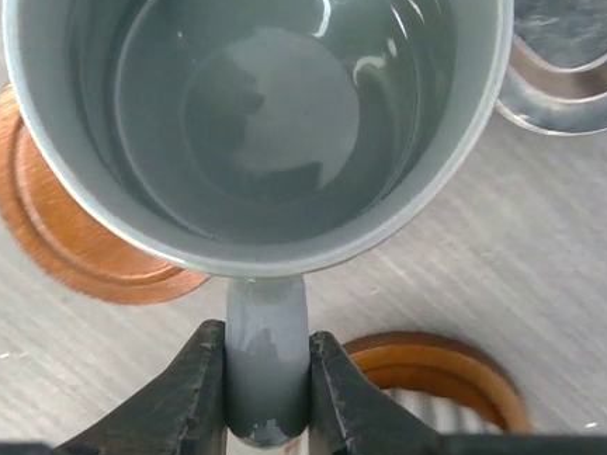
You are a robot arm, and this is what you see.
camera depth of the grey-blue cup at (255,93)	15.1 cm
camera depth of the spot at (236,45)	15.1 cm
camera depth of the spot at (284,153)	15.2 cm
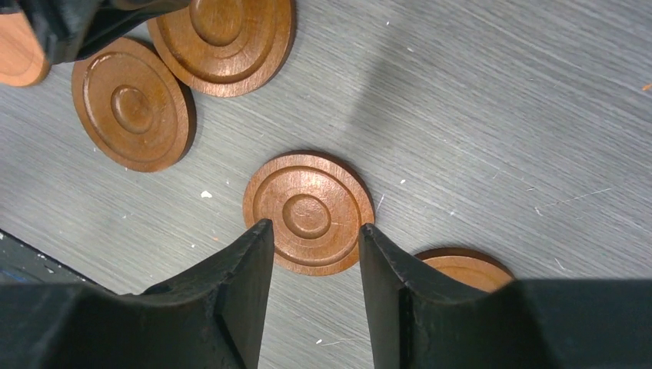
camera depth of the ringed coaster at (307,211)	27.0 cm
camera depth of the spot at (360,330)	31.8 cm
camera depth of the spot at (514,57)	19.9 cm
